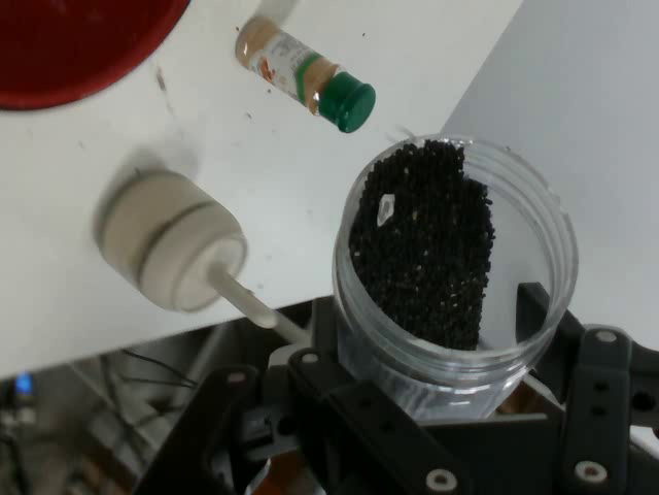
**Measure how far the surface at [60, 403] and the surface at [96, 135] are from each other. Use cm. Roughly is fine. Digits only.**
138

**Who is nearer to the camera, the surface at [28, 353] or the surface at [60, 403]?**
surface at [28, 353]

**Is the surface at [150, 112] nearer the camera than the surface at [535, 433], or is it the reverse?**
surface at [535, 433]

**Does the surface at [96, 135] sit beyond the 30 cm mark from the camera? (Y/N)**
Y.

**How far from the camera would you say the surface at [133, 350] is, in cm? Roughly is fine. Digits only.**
167

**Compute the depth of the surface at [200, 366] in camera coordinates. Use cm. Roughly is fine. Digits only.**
156

